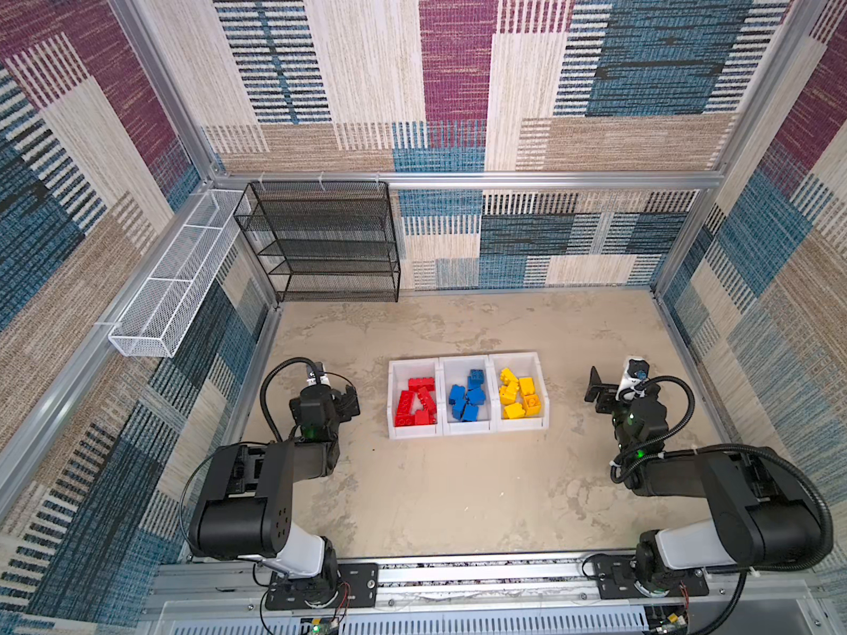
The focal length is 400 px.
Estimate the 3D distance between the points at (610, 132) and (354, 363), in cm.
83.0
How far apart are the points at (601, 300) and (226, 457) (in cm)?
104.8
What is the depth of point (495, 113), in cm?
85.9
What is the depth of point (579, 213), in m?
1.07
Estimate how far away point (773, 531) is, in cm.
43.8
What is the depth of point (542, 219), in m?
1.08
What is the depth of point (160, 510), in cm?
78.3
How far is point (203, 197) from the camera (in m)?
0.89
